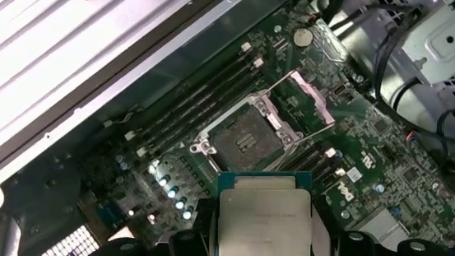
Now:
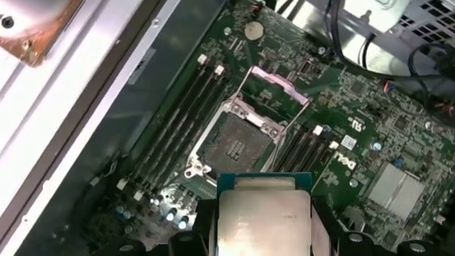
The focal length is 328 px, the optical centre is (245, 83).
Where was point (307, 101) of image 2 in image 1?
[333, 122]
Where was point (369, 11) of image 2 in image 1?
[425, 58]
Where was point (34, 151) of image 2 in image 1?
[57, 75]
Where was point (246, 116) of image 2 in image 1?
[267, 115]
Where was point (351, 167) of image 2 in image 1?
[348, 199]
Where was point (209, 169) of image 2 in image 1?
[214, 151]
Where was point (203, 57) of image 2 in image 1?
[247, 45]
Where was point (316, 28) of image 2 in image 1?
[361, 56]
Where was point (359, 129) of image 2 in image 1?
[368, 166]
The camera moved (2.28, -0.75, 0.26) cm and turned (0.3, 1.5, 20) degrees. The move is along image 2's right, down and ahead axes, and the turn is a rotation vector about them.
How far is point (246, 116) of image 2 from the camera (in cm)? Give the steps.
Same point in image 1: (267, 115)
Lens distortion: small
Corrected for the turn = (267, 115) rotated by (-0.3, -1.5, -20) degrees = (268, 109)
Shift in x = 268 − 246 = 22 px
Pixels from centre = 268 − 245 = 23 px
Depth = (focal length × move right − pixels from centre × move ahead) / shift = (328 × 2.28 − 23 × 0.26) / 22 = (747.84 − 5.98) / 22 = 741.86 / 22 = 33.7 cm
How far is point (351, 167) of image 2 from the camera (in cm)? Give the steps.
Same point in image 1: (348, 199)
Lens distortion: small
Corrected for the turn = (348, 199) rotated by (-0.3, -1.5, -20) degrees = (372, 159)
Shift in x = 372 − 351 = 21 px
Pixels from centre = 372 − 245 = 127 px
Depth = (focal length × move right − pixels from centre × move ahead) / shift = (328 × 2.28 − 127 × 0.26) / 21 = (747.84 − 33.02) / 21 = 714.82 / 21 = 34.0 cm
